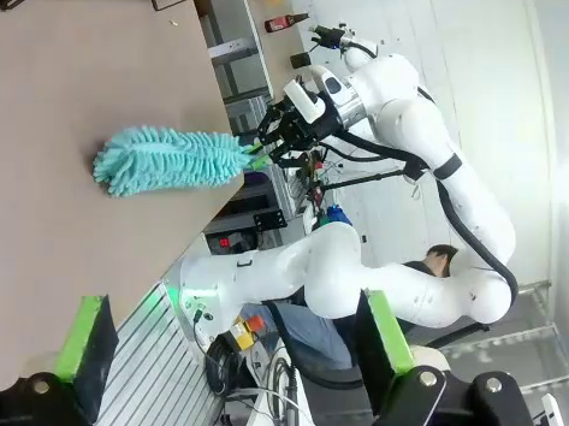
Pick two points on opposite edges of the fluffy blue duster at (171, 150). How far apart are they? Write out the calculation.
True size ≈ 8.9 cm
Endpoints: (169, 129), (175, 187)
Apparent size = √((175 − 169)² + (187 − 129)²) = 58 px
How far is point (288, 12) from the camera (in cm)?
226.0
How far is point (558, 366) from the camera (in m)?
2.367
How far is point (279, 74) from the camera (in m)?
1.930
